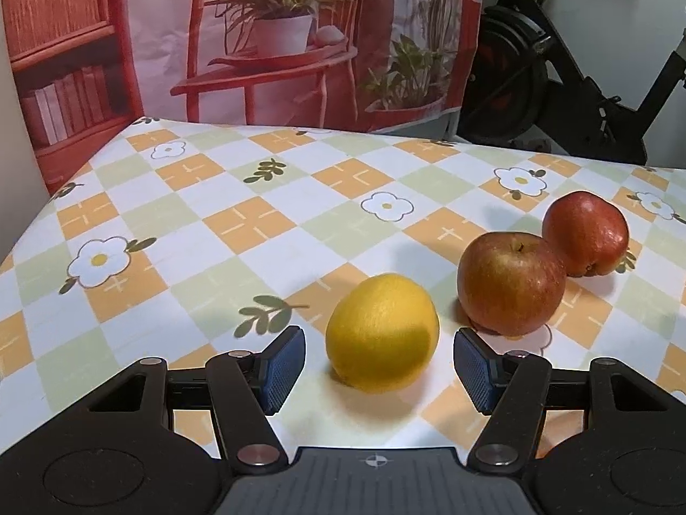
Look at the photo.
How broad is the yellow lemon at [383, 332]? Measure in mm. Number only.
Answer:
52
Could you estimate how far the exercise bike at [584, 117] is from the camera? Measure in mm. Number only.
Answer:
1130
